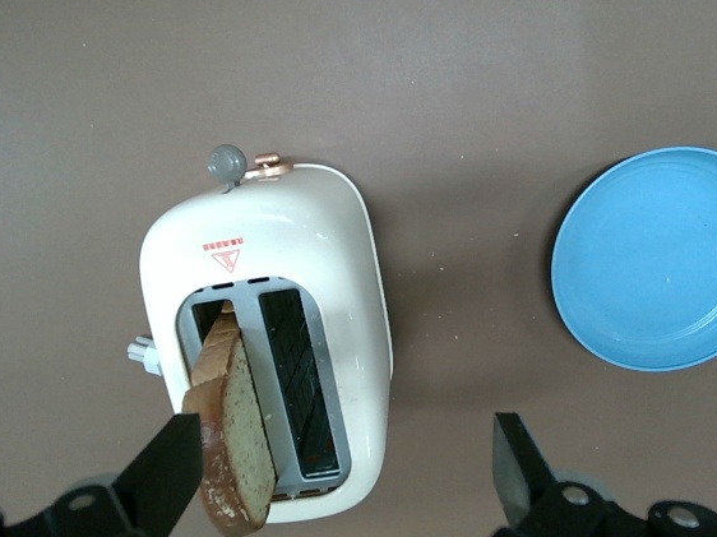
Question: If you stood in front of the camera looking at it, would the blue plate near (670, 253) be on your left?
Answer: Yes

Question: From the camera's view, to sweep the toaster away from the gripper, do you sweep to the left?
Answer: Yes

